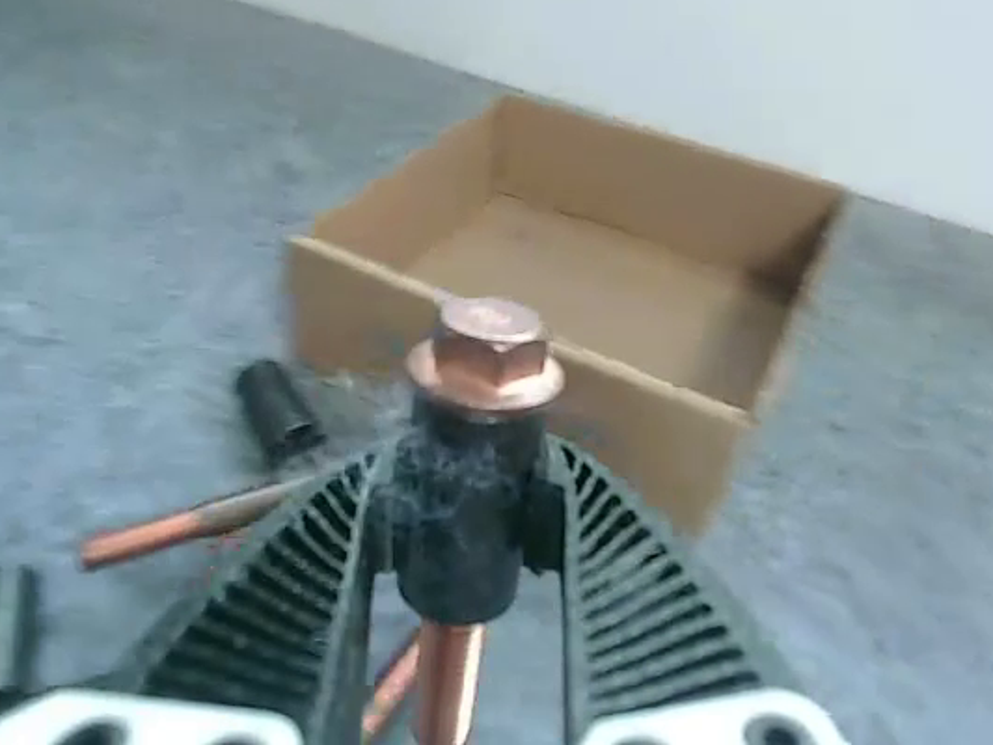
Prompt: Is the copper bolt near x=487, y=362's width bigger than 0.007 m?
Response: yes

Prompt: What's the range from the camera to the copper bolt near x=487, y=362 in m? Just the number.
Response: 0.102

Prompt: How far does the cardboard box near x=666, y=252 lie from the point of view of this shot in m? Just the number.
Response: 0.369

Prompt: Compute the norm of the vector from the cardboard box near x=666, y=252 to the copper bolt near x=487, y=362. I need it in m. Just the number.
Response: 0.277

